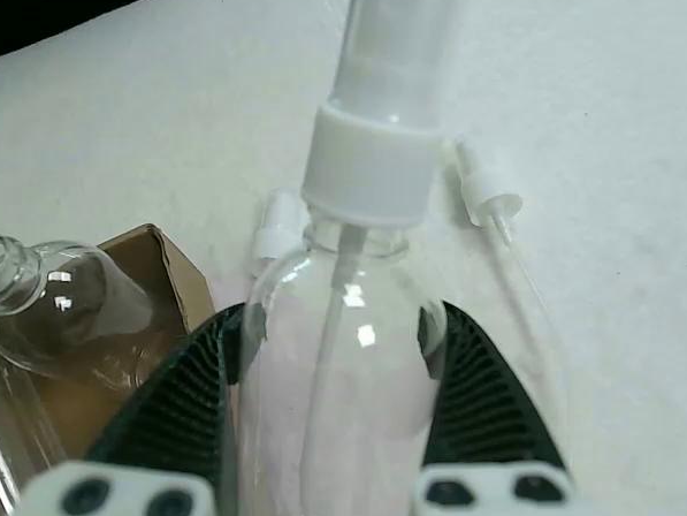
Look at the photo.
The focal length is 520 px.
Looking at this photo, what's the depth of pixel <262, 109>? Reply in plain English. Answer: The depth of pixel <262, 109> is 31.6cm.
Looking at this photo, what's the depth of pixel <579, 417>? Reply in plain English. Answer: The depth of pixel <579, 417> is 20.0cm.
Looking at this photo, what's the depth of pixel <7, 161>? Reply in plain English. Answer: The depth of pixel <7, 161> is 33.4cm.
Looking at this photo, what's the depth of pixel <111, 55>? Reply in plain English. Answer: The depth of pixel <111, 55> is 36.8cm.
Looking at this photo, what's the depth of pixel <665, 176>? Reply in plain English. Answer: The depth of pixel <665, 176> is 24.3cm.
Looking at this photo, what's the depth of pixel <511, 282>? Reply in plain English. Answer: The depth of pixel <511, 282> is 23.1cm.
